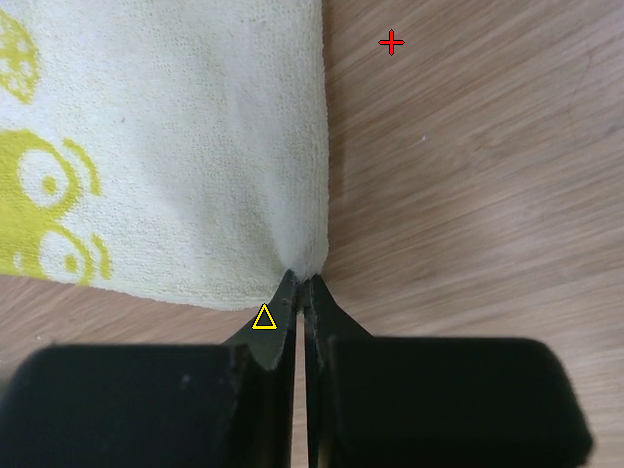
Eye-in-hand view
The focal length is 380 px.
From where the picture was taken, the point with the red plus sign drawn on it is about 0.107 metres away.
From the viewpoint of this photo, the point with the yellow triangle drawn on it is 0.100 metres away.
